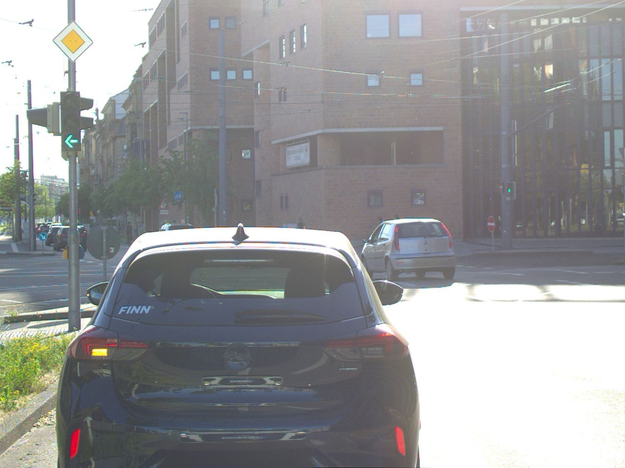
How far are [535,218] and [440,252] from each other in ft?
143

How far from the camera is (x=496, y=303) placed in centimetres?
2372

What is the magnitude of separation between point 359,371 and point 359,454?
365mm

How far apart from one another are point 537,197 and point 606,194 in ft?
12.2

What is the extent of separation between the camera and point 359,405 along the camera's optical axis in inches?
230

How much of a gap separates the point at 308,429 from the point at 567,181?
68.2 metres

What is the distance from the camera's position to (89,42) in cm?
1815

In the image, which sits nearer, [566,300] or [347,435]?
[347,435]

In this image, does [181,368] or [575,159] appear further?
[575,159]

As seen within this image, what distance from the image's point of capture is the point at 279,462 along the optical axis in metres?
5.80

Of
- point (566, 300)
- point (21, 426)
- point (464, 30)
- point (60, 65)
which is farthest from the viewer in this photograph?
point (464, 30)

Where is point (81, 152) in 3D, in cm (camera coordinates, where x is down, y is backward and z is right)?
(-109, -1794, -309)

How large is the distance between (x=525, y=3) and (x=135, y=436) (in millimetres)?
70788

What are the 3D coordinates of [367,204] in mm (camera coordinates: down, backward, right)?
(-1609, -74714, 3081)

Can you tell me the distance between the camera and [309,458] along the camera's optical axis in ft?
18.8

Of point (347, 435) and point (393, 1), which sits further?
point (393, 1)

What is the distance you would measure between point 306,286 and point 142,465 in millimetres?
1103

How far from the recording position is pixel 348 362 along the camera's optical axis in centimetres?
577

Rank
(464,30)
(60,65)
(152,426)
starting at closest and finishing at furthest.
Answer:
(152,426) → (60,65) → (464,30)

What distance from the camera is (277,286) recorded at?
20.1ft

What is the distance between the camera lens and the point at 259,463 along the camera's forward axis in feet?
18.9

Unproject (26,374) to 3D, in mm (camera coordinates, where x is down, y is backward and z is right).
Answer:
(1148, -11011, -2353)

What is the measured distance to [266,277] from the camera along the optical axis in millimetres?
6139
